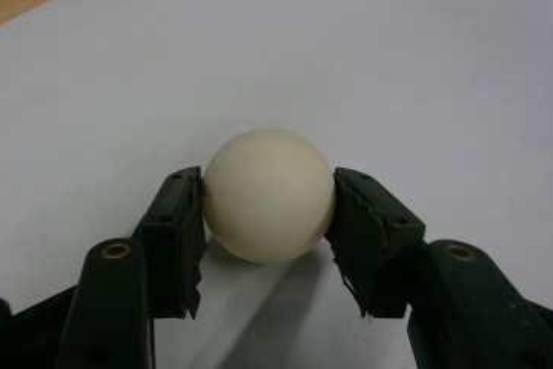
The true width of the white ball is 3.2 centimetres.
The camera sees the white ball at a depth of 7.5 centimetres.
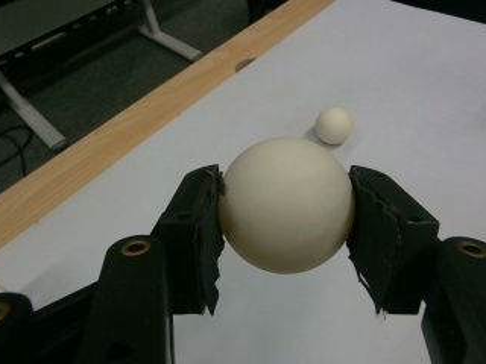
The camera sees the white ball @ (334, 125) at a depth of 33.9 centimetres.
